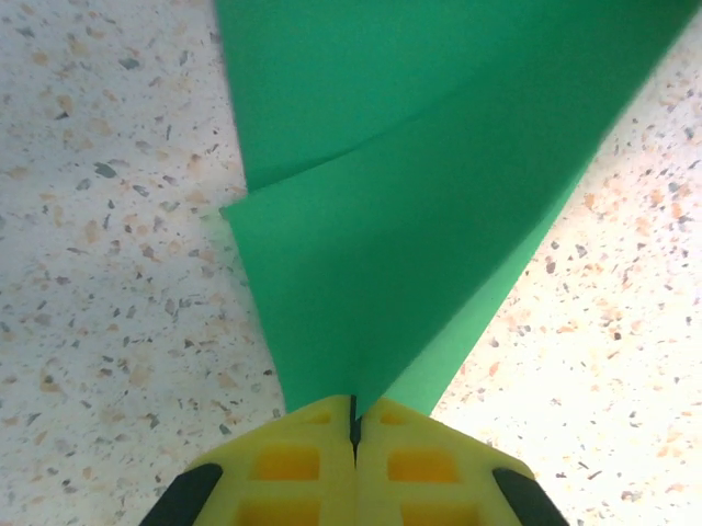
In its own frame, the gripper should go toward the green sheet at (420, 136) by 16 mm to the right and 51 mm up.
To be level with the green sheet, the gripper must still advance 48 mm.
